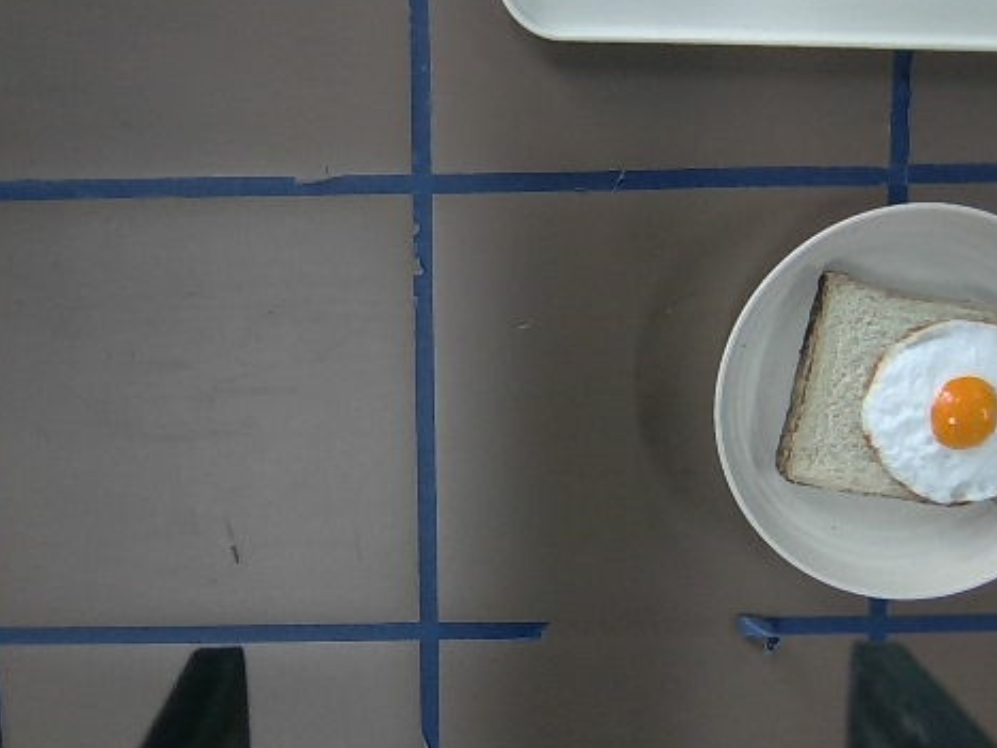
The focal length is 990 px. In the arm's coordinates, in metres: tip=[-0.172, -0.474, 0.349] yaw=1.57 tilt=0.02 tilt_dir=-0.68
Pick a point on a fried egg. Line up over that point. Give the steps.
Fried egg: at (959, 393)
Spot straight below the gripper: (494, 344)
Gap right in the picture ≈ 0.228 m
Gap up in the picture ≈ -0.021 m
Picture right, in the arm's axes = (cos(yaw), sin(yaw)) = (cos(1.57), sin(1.57)) = (0.001, 1.000)
Picture up, in the arm's axes = (-sin(yaw), cos(yaw)) = (-1.000, 0.001)
Move = gap right · picture right + gap up · picture up = 0.228 · (0.001, 1.000) + (-0.021) · (-1.000, 0.001) = (0.021, 0.228) m
Target = tip + move = (-0.172, -0.474) + (0.021, 0.228) = (-0.151, -0.246) m
Distance to move = √(0.021² + 0.228²) = 0.229 m
Lined up to begin with (within 0.02 m)? 0.229 ≥ 0.02, so no
